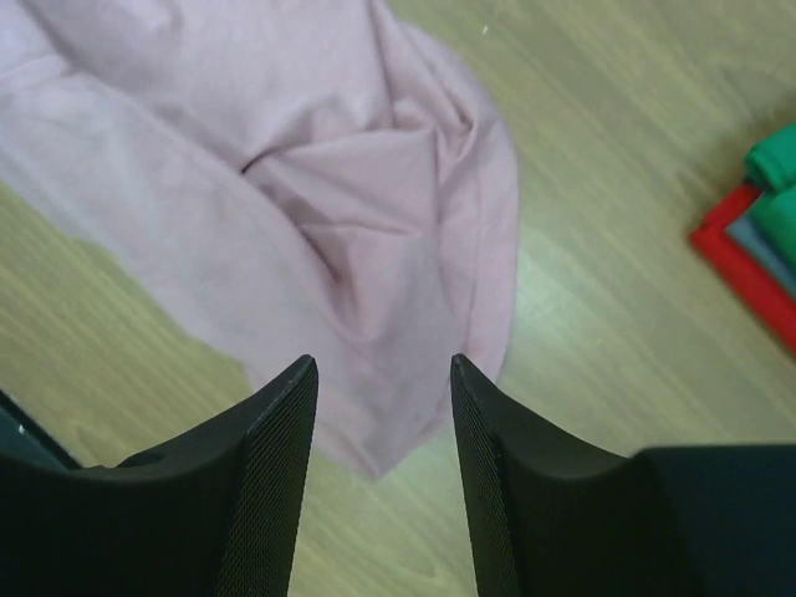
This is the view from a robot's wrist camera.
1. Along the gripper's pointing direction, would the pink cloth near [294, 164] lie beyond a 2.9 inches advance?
yep
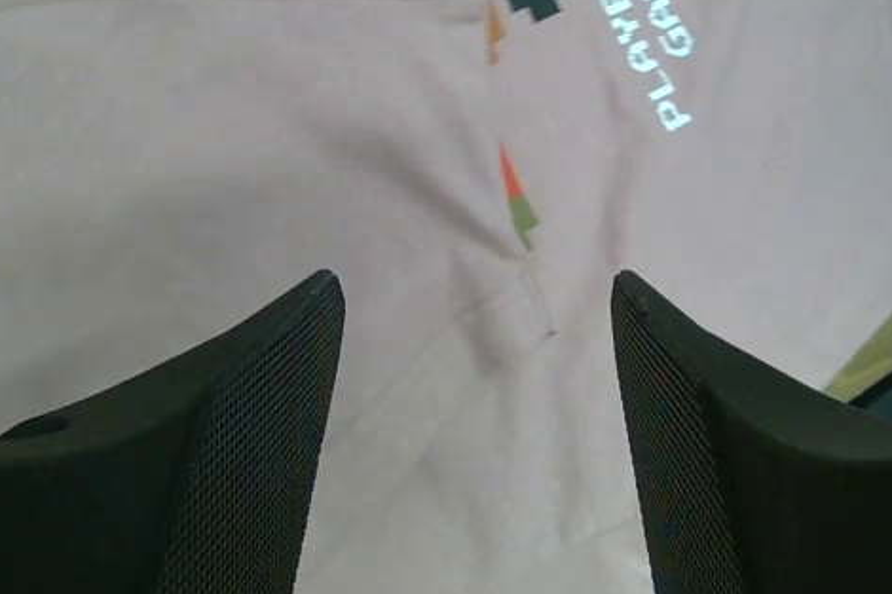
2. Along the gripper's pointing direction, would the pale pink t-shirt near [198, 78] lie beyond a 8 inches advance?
nope
